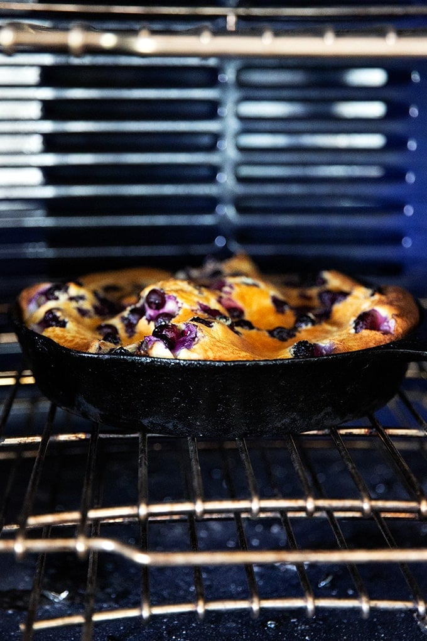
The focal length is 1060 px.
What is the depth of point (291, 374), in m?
0.568
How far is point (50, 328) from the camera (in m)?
0.631
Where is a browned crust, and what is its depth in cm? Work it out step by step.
Position in the image: (217, 331)
Endpoints: (22, 309), (419, 315)
Apparent span = √((419 − 22)² + (315 − 309)²) = 397 px
True span ≈ 24.5 cm
Distance from the camera = focal length × true span / apparent span = 1060 × 24.5 / 397 = 65.4 cm
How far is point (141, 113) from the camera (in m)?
0.755
